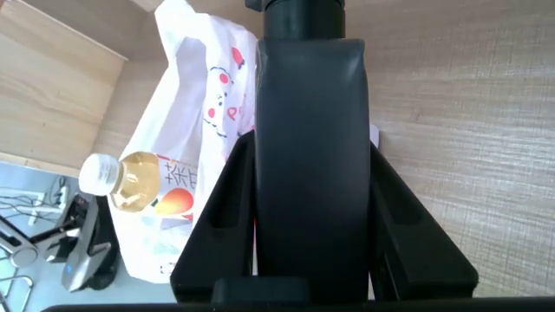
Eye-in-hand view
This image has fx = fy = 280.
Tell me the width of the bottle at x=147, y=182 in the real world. 0.064m.
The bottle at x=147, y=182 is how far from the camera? 0.297m.
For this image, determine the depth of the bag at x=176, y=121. 0.447m.
